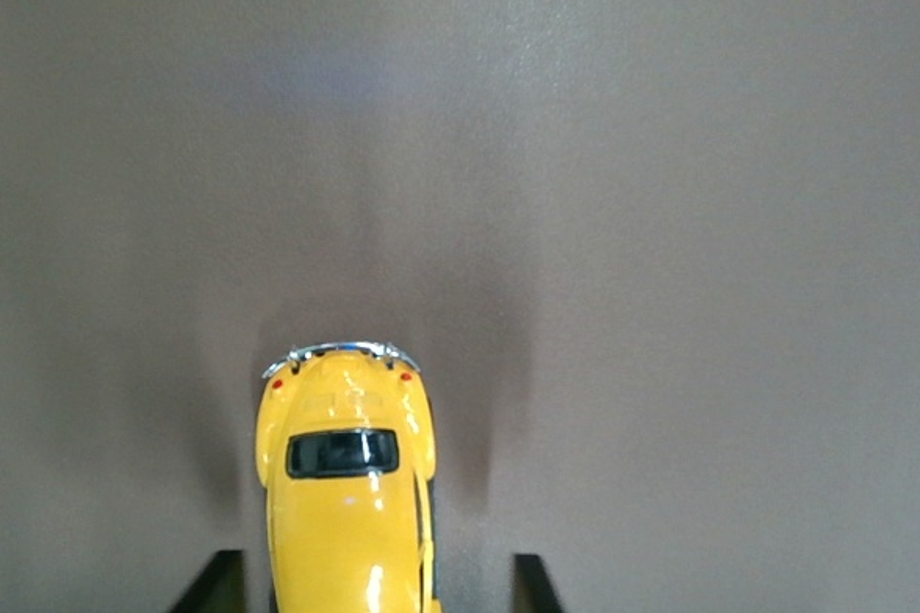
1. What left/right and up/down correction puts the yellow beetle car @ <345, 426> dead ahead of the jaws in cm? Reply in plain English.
Correction is 1cm to the left and 5cm up.
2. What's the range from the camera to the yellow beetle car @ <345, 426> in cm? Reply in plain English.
I'd estimate 14cm.
